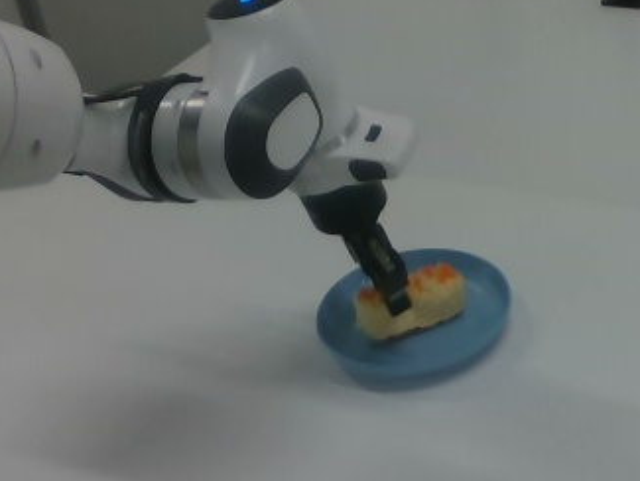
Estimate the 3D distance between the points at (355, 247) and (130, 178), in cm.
23.0
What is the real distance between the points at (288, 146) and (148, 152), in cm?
11.1
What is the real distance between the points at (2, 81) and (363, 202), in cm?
41.7
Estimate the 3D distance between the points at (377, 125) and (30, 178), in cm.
35.7
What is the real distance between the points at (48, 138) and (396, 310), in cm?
49.3
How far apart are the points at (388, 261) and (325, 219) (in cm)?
6.9
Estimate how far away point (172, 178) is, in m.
0.949
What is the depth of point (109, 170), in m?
0.959
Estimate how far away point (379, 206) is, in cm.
108.9
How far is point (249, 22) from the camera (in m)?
0.943
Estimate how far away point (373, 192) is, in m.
1.080
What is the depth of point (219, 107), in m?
0.918
